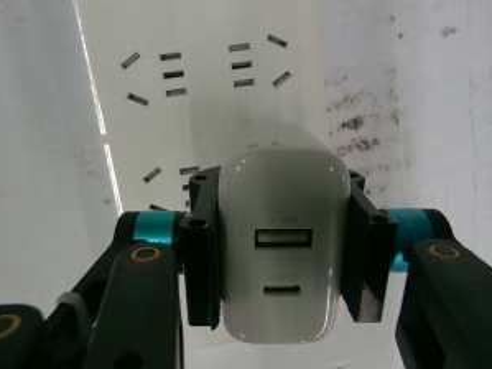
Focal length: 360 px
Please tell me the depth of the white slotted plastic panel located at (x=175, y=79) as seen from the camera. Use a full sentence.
In camera coordinates, the white slotted plastic panel located at (x=175, y=79) has a depth of 13.0 cm.
